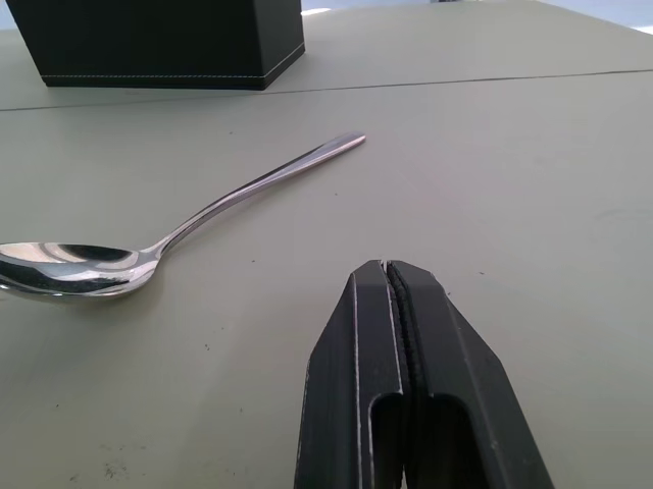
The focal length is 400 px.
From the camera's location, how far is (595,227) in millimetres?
141

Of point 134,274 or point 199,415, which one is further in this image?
point 134,274

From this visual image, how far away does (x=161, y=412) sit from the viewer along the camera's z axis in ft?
0.308

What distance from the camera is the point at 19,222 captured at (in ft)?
0.519

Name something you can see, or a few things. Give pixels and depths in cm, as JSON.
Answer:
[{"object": "small shiny metal spoon", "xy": [184, 224], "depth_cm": 14.5}]

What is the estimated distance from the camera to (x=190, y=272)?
0.432 feet

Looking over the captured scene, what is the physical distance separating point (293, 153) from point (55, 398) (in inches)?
5.45

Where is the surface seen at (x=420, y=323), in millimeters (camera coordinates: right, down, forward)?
(16, 13, 67)

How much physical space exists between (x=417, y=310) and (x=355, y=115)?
0.617ft

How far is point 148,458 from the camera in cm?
8.6

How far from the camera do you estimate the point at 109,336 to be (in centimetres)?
11.2

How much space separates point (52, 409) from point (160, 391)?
26 millimetres

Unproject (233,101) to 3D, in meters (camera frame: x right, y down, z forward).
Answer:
(-0.062, -0.098, 0.275)

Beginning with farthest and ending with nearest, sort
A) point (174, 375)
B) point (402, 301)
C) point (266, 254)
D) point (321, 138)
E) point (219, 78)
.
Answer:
point (219, 78) > point (321, 138) > point (266, 254) > point (174, 375) > point (402, 301)

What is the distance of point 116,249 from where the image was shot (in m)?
0.130

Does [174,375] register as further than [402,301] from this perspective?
Yes

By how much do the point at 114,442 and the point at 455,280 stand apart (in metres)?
0.098

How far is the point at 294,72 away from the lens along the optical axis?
0.320m
